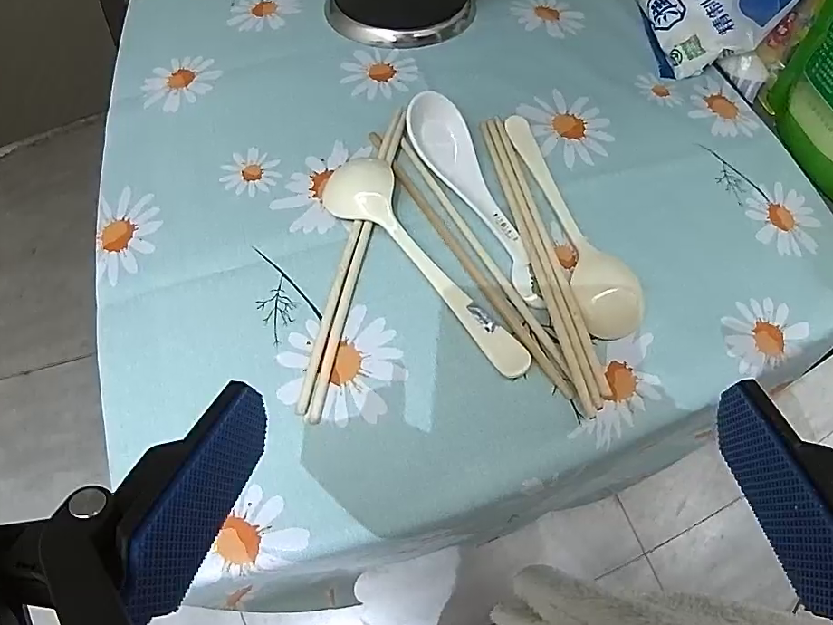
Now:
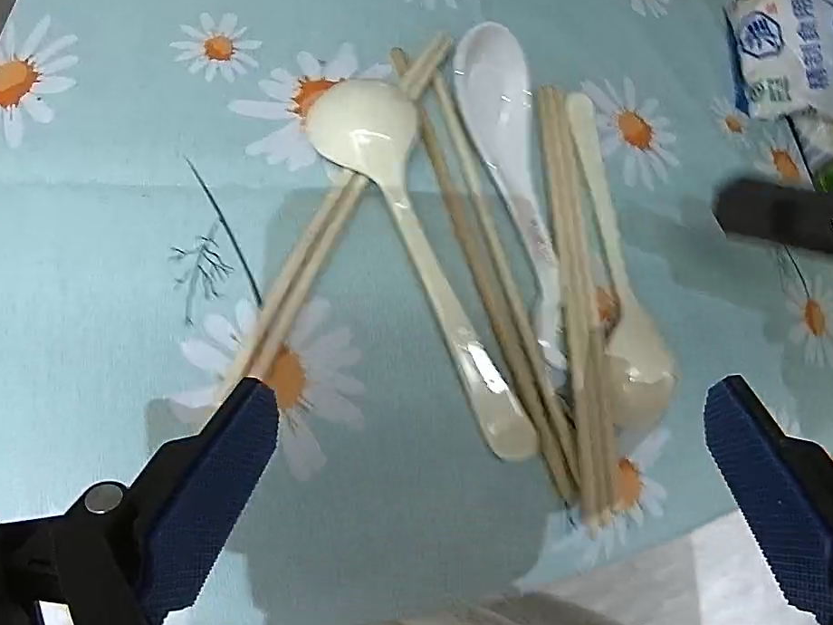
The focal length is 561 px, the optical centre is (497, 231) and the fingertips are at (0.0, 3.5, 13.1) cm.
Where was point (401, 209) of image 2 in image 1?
[398, 234]
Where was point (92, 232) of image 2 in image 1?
[202, 307]
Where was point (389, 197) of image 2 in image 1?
[389, 229]
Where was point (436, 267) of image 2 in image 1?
[431, 264]
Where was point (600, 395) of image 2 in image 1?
[572, 316]
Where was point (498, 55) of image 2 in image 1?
[437, 112]
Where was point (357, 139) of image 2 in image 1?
[359, 200]
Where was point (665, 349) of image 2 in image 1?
[626, 272]
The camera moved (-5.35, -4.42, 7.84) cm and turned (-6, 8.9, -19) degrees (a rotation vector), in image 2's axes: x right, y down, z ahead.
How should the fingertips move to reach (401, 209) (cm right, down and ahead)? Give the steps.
Match in image 1: (398, 234)
Lens distortion: small
Without the rotation = (398, 234) rotated by (6, -8.9, 19) degrees = (320, 126)
Parallax in y = 126 − 209 = -83 px
Pixels from centre = 126 − 231 = -105 px
Depth = (focal length × move down − pixels from centre × move ahead) ÷ parallax = (561 × (-4.42) − (-105) × 7.84) ÷ (-83) = (-2479.62 − (-823.2)) ÷ (-83) = -1656.42 ÷ (-83) = 20.0 cm
Right of the camera = (x − centre x) × depth ÷ focal length = (401 − 497) × 20.0 ÷ 561 = -3.4 cm
Down from the camera = (y − centre y) × depth ÷ focal length = (209 − 231) × 20.0 ÷ 561 = -0.8 cm
Offset = (right, down, depth) − fingertips = (-3.4, -0.8, 20.0) − (0.0, 3.5, 13.1) = (-3.4, -4.3, 6.9) cm
If I closed now, would that point be between the fingertips? no
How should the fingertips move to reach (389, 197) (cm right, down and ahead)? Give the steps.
Match in image 1: (389, 229)
Lens distortion: small
Without the rotation = (389, 229) rotated by (6, -8.9, 19) degrees = (312, 118)
Parallax in y = 118 − 197 = -79 px
Pixels from centre = 118 − 231 = -113 px
Depth = (focal length × move down − pixels from centre × move ahead) ÷ parallax = (561 × (-4.42) − (-113) × 7.84) ÷ (-79) = (-2479.62 − (-885.92)) ÷ (-79) = -1593.7 ÷ (-79) = 20.2 cm
Right of the camera = (x − centre x) × depth ÷ focal length = (389 − 497) × 20.2 ÷ 561 = -3.9 cm
Down from the camera = (y − centre y) × depth ÷ focal length = (197 − 231) × 20.2 ÷ 561 = -1.2 cm
Offset = (right, down, depth) − fingertips = (-3.9, -1.2, 20.2) − (0.0, 3.5, 13.1) = (-3.9, -4.7, 7.1) cm
If I closed now, would that point be between the fingertips? no
